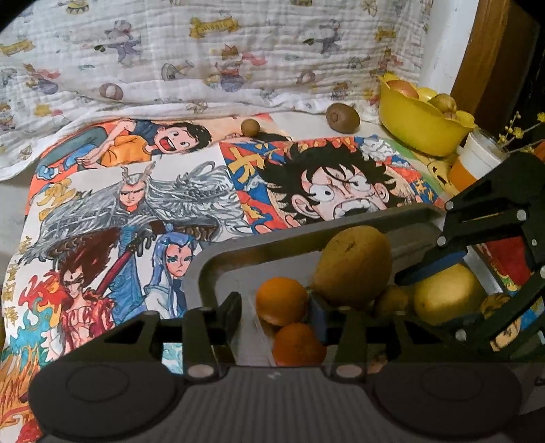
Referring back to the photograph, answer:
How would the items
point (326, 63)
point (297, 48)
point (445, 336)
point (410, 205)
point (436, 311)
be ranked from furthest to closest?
point (326, 63) > point (297, 48) > point (410, 205) > point (436, 311) > point (445, 336)

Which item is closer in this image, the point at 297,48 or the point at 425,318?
the point at 425,318

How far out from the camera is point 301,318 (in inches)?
6.30

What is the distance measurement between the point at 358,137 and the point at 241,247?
0.969 ft

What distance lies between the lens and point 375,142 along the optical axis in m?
0.370

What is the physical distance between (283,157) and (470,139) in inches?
11.60

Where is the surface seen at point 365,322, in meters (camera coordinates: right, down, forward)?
(0.038, 0.037, 0.098)

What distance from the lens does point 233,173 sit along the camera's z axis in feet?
0.876

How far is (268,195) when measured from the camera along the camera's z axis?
259mm

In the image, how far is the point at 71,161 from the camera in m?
0.244

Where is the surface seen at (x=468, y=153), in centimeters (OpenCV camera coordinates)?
(29.9, -12.7, 28.9)

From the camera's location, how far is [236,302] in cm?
13.9

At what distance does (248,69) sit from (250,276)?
0.309 m

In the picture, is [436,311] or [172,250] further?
[172,250]

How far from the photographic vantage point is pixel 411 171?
0.322 metres

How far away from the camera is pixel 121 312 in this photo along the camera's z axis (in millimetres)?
156

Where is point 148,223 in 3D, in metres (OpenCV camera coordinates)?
(-0.116, -0.012, 0.212)

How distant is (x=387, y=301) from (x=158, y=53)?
1.265 feet

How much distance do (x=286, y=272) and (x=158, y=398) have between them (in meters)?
0.163

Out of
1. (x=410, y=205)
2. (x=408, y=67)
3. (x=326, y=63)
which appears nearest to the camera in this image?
(x=410, y=205)

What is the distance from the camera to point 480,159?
270 mm

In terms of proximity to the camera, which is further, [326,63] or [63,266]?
[326,63]

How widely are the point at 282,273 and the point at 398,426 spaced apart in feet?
0.555
